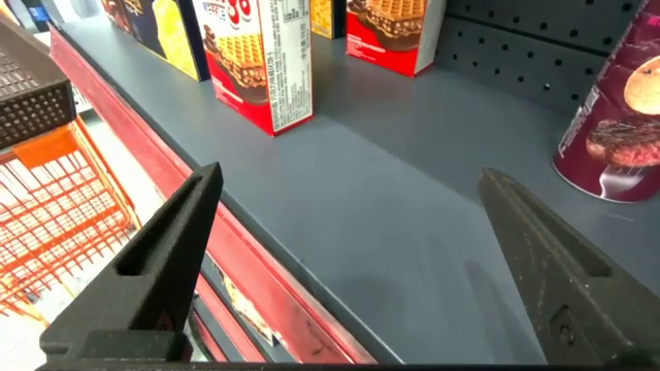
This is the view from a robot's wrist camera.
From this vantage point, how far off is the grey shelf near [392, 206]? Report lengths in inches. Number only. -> 8.9
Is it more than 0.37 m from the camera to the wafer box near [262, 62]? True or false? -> False.
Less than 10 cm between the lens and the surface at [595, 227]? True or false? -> False.
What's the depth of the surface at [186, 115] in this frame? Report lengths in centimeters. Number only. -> 31.1
